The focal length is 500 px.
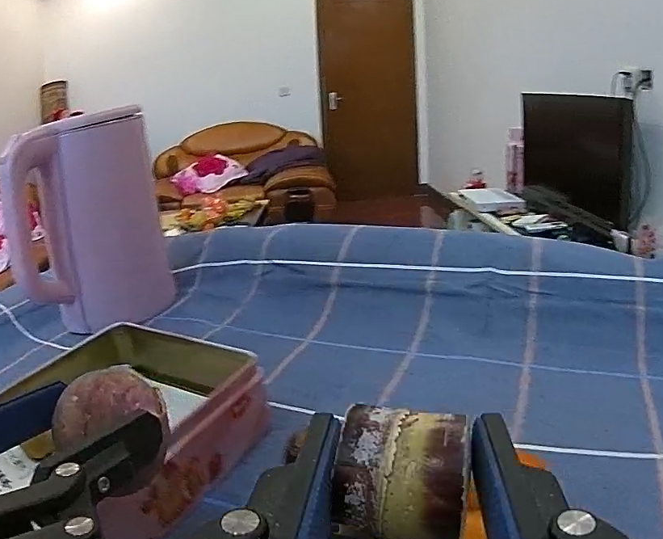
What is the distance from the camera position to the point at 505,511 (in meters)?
0.073

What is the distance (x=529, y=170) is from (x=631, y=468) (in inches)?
79.79

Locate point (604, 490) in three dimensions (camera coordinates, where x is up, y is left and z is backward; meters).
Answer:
(-0.115, -0.139, -0.211)

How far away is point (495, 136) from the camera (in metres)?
2.796

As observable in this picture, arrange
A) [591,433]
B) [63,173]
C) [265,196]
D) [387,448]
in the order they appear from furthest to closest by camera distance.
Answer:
[265,196] → [63,173] → [591,433] → [387,448]

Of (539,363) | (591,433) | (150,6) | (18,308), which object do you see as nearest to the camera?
(591,433)

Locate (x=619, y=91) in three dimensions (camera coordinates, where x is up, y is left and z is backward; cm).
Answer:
(65.5, -99.8, -146.8)

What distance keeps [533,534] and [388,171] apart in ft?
14.878

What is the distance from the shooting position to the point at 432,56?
12.965ft

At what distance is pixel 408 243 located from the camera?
17.76 inches

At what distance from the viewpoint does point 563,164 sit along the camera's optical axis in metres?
1.746

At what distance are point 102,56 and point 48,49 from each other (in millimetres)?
626

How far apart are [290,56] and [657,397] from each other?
4.333 metres

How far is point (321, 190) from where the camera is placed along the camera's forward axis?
3405mm

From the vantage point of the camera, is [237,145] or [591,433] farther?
[237,145]

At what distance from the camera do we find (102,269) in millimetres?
458

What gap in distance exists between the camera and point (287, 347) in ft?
1.316

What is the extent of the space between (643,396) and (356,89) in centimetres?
430.1

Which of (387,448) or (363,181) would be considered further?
(363,181)

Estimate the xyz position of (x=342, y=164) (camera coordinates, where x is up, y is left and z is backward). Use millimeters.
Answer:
(946, -90, -4418)

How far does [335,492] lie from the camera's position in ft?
0.320

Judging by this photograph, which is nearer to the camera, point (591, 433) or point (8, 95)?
point (591, 433)

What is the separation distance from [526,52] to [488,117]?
66.6cm
